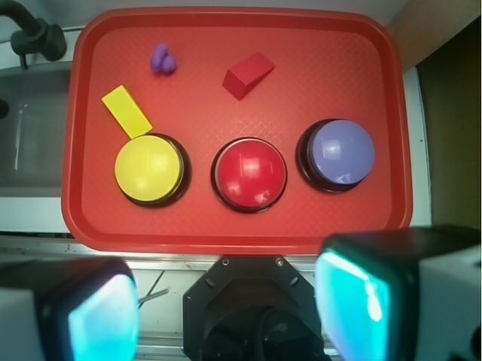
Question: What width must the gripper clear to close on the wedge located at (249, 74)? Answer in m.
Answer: I'd say 0.03 m.

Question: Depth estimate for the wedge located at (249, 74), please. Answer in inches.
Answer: I'd say 11 in.

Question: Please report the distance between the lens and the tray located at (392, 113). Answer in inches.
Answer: Close to 12 in.

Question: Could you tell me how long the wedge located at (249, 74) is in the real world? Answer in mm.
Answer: Probably 62 mm.

